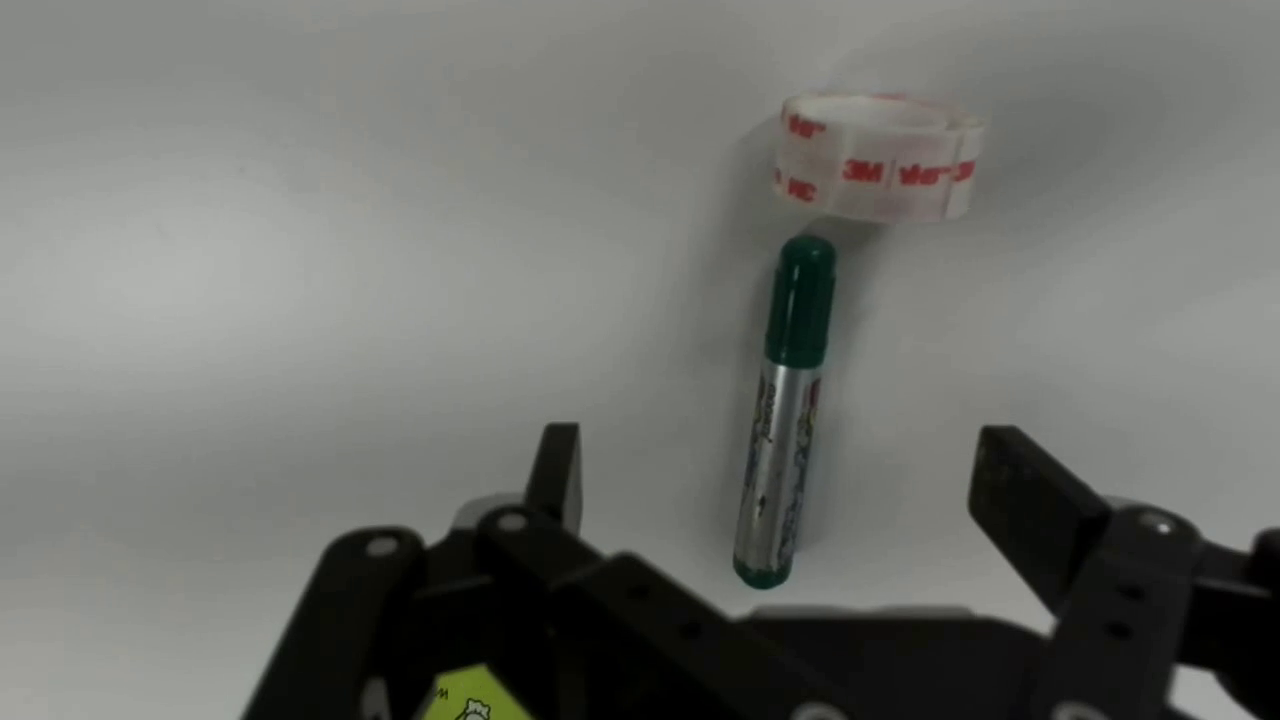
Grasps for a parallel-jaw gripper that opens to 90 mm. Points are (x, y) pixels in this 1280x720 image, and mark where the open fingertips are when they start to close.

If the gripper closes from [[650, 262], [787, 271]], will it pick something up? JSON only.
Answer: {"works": false, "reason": "finger_hits_object"}

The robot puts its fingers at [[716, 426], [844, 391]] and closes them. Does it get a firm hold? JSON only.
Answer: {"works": true}

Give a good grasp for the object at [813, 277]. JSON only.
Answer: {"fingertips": [[716, 406], [841, 416]]}

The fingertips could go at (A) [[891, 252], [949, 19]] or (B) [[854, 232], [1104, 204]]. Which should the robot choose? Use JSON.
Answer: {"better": "A", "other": "slips"}

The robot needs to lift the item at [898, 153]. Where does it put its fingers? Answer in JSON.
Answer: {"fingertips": [[844, 222], [874, 50]]}

